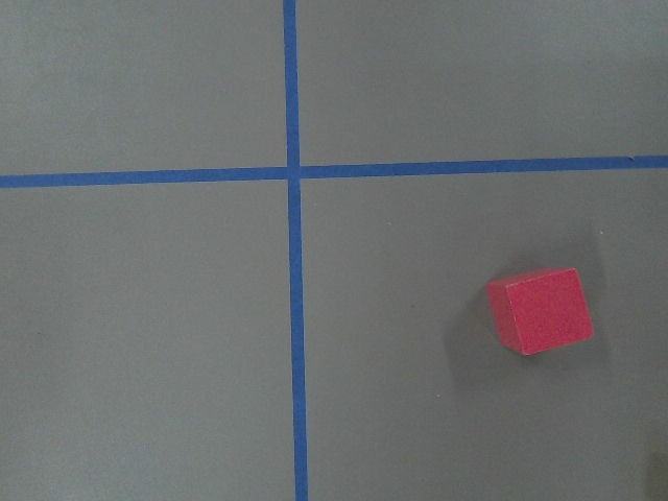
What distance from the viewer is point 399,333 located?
0.38 metres

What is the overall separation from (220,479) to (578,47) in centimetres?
44.7

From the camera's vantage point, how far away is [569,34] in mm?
387

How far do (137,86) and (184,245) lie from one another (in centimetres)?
13.5

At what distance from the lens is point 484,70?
388 mm

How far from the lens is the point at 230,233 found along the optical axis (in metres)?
0.39

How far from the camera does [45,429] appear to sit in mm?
386

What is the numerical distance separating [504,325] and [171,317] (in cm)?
25.7

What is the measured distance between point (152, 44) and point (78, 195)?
137 millimetres

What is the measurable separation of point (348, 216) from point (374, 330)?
0.304 ft

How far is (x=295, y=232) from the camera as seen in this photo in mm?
387

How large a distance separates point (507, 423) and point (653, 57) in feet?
1.03

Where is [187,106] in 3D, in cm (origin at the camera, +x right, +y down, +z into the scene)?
(-11.8, -11.8, 39.1)

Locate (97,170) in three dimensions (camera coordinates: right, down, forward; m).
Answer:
(-0.191, -0.066, 0.391)

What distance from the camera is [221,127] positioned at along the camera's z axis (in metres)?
0.39

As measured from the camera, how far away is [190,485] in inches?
15.06

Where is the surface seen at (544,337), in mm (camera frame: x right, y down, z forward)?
(144, 58, 331)

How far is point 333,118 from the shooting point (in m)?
0.39
